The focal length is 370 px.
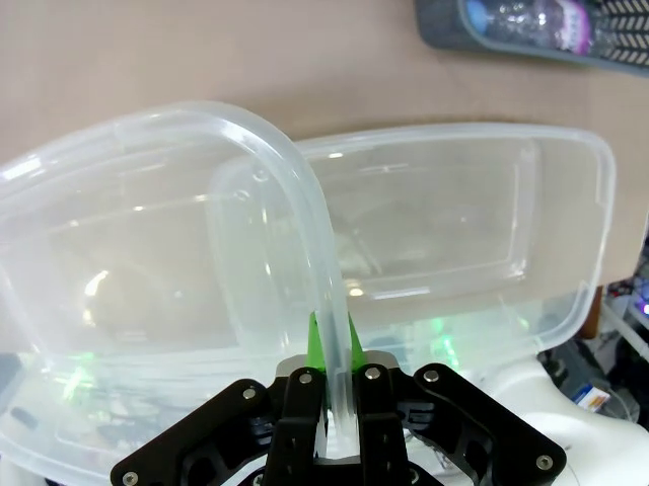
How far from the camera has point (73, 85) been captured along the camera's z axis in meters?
0.276

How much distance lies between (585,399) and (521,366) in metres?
1.203

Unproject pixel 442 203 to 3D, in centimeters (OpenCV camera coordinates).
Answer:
(11.6, -4.7, 34.8)

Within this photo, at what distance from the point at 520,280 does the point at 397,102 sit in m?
0.252

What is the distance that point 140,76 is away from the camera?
0.281m

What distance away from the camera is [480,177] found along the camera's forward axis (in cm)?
33.7

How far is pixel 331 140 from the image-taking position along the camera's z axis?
12.25 inches

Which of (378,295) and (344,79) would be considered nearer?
(344,79)

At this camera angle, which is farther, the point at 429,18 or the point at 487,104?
the point at 487,104

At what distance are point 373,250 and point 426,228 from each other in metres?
0.058

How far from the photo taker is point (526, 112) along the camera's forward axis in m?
0.310

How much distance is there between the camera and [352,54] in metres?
0.286

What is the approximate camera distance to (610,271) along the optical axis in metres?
0.397

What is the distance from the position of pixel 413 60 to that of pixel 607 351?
226.7cm

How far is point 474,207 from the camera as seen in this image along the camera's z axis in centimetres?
35.1

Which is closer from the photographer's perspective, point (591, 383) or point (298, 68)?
point (298, 68)

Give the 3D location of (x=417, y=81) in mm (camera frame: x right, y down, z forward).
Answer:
(82, -151, 297)
